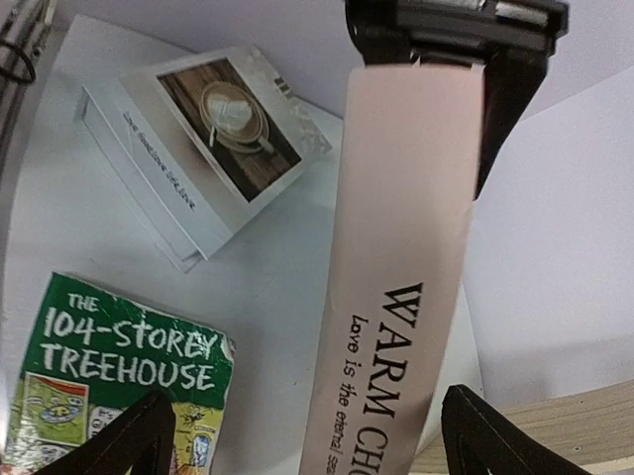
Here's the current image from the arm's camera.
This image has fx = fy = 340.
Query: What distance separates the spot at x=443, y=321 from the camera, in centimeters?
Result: 8.6cm
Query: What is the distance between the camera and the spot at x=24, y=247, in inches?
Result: 6.7in
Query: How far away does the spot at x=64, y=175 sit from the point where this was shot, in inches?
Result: 8.0in
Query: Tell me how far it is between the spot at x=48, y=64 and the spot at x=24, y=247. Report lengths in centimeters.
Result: 16.7cm
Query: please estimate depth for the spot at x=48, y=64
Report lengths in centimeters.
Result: 20.8cm
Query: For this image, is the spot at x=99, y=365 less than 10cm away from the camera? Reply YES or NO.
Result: NO
